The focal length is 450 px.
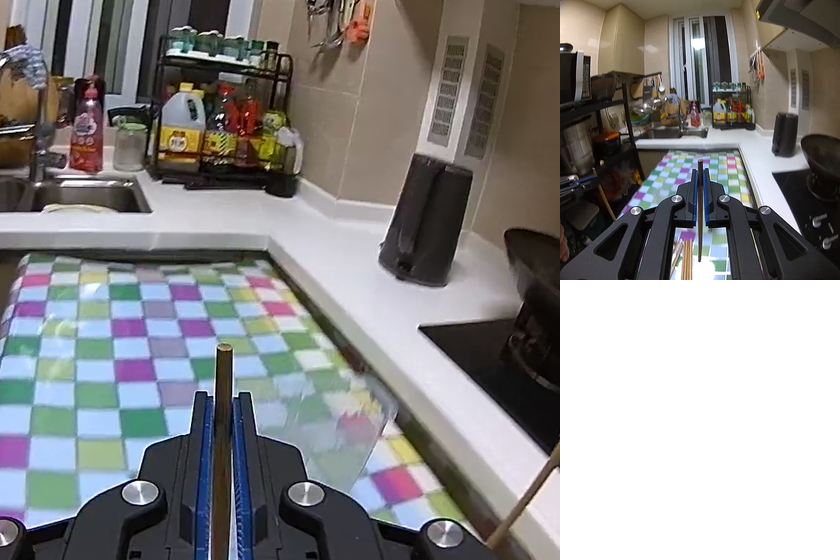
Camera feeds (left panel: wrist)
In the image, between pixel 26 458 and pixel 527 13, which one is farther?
pixel 527 13

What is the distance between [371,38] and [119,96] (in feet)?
2.68

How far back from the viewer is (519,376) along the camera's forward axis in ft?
2.01

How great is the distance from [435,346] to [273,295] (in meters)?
0.30

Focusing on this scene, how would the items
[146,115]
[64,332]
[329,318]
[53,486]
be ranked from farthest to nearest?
[146,115] > [329,318] > [64,332] > [53,486]

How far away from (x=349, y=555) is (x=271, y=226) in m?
0.97

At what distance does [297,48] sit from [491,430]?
120.7 centimetres

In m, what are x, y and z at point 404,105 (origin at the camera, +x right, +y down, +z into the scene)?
(0.329, -0.449, 1.079)

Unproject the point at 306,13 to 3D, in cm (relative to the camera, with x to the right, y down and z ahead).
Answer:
(10.4, -80.4, 119.7)

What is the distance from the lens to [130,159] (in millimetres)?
1277

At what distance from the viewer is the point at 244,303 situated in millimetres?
751

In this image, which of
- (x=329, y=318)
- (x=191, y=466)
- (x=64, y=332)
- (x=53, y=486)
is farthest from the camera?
(x=329, y=318)

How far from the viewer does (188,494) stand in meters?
0.08

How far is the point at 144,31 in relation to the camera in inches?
48.85

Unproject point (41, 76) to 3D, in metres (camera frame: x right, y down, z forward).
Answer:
(-0.571, -0.510, 0.915)

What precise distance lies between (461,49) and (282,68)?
1.853ft

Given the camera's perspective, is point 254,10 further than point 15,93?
Yes

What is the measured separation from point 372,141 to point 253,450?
1097 millimetres

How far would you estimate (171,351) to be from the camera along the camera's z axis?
595 mm

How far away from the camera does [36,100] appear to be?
979 mm

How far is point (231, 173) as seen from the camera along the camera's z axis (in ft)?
4.25

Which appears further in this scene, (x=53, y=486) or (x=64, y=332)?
(x=64, y=332)

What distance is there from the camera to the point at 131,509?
7.0 cm
